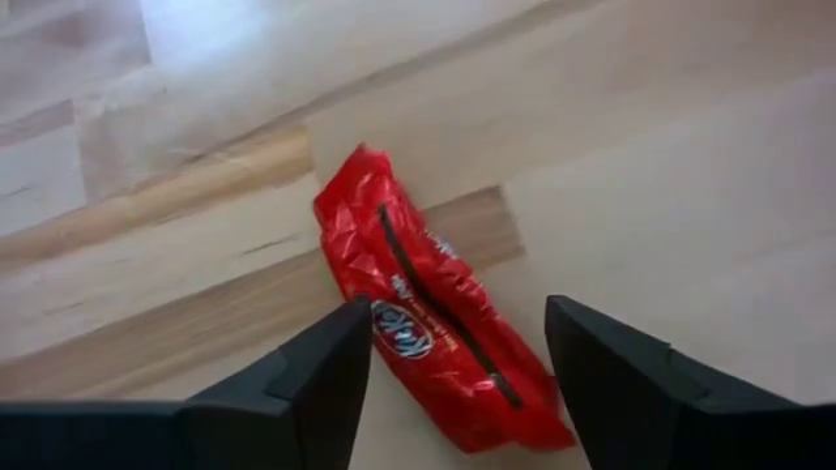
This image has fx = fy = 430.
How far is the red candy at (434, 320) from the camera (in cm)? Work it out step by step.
True size ≈ 3.2 cm
Opposite edges: (384, 358), (481, 285)
Apparent size = √((481 - 384)² + (358 - 285)²) = 121 px
Depth = focal length × true size / apparent size = 430 × 3.2 / 121 = 11.4 cm
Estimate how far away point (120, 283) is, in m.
0.141
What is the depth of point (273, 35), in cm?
14.8
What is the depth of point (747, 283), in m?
0.113
